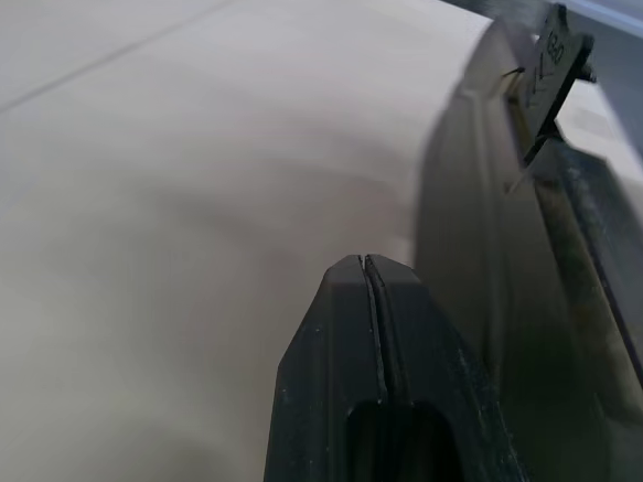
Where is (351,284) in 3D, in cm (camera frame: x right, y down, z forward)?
(0.5, 0.7, 7.5)

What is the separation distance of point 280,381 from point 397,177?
0.603ft

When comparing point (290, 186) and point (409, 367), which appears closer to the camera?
point (409, 367)

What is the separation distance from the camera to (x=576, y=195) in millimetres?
100

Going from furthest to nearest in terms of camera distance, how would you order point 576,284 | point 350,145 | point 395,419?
point 350,145, point 576,284, point 395,419

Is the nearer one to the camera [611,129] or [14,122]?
[14,122]

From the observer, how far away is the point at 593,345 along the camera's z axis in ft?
0.249

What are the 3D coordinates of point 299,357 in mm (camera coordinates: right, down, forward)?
(-3, 18, 66)

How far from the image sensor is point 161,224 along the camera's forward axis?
170 mm

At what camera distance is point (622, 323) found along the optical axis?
0.077 meters

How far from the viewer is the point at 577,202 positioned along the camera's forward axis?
9.9 centimetres

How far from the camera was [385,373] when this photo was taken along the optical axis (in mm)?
61

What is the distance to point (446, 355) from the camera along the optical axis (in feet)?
0.206

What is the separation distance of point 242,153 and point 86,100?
3.36 inches

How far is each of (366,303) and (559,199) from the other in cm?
6.0

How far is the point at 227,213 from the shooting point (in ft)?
0.599

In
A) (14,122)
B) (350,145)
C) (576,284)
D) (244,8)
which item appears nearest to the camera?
(576,284)

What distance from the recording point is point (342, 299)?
7.1 cm

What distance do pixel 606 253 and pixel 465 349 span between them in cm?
4.6

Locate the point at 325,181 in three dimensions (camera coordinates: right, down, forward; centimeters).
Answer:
(0.2, -2.9, 21.5)

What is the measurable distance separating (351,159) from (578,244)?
0.156 m

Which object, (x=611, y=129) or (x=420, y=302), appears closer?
(x=420, y=302)
